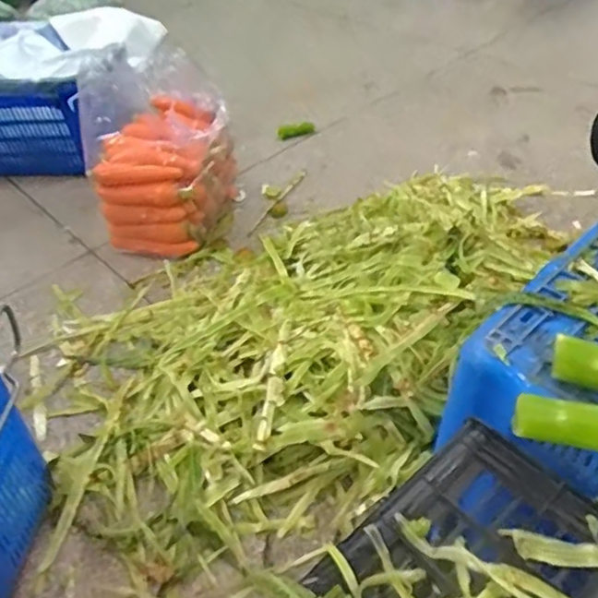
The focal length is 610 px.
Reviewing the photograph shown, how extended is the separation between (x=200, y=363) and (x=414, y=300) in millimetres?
376

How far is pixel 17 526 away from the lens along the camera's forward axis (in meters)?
0.85

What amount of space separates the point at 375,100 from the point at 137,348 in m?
1.04

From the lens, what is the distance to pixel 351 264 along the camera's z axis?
1.13 meters

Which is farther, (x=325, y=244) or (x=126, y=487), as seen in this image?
(x=325, y=244)

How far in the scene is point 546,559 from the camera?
0.52 m

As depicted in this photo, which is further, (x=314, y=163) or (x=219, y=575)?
(x=314, y=163)

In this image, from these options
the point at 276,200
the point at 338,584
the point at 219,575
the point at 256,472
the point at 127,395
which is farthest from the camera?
the point at 276,200

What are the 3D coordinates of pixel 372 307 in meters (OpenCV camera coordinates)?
(0.123, 0.015, 1.023)

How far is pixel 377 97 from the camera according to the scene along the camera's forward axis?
175.7cm

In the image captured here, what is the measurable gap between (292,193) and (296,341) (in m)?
0.56

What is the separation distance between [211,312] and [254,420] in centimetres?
30.1

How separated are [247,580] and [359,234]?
61.3cm

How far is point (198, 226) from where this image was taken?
4.319ft

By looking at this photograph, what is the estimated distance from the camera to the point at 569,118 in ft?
5.43

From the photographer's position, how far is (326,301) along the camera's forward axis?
109.7cm

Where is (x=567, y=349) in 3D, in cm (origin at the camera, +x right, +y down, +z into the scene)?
(25.7, 4.8, 58.3)

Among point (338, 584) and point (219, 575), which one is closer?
point (338, 584)

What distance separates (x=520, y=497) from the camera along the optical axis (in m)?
0.56

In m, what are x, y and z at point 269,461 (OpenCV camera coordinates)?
(-0.046, 0.249, 0.929)

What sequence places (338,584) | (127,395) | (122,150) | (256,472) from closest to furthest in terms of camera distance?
(338,584), (256,472), (127,395), (122,150)

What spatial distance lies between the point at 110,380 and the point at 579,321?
797 mm

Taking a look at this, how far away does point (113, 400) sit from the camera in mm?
1069
